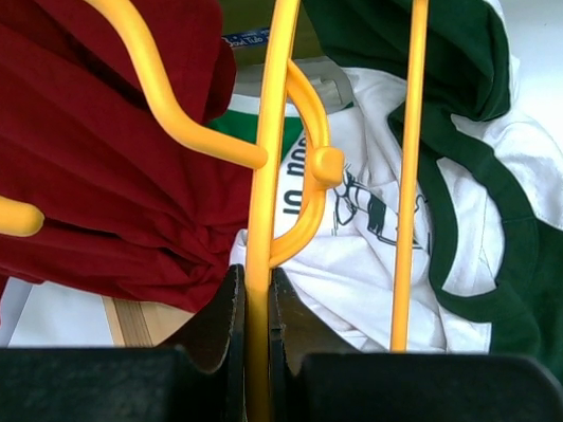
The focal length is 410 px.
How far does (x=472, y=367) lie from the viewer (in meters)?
0.03

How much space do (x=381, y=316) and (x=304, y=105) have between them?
24.0 cm

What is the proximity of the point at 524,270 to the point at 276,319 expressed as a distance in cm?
32.3

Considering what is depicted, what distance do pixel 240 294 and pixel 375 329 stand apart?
0.770 feet

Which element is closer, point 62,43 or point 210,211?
point 62,43

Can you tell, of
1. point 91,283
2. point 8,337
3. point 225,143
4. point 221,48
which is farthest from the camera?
point 8,337

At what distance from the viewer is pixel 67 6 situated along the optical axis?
9.05 inches

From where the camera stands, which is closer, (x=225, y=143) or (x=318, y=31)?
(x=225, y=143)

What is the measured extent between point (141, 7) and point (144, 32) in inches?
7.22

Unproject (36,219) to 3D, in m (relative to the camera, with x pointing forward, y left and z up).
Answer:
(0.083, 0.051, -0.002)

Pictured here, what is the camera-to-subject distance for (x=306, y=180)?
13.0 cm

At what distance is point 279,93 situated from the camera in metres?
0.12

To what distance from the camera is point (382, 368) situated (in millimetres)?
33

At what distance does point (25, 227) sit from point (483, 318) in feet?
1.07

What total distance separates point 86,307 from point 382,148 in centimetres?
48.1

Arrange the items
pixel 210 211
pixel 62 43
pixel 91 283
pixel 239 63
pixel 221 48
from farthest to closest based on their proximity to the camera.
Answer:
pixel 239 63
pixel 91 283
pixel 210 211
pixel 221 48
pixel 62 43

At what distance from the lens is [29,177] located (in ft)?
1.04

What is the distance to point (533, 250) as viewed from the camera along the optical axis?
1.138 feet

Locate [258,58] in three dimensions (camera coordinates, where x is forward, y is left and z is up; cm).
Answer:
(52.7, 2.9, 19.3)

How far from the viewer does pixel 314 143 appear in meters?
0.13

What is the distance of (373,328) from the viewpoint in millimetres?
320

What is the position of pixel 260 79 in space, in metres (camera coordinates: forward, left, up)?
(0.549, 0.028, 0.173)
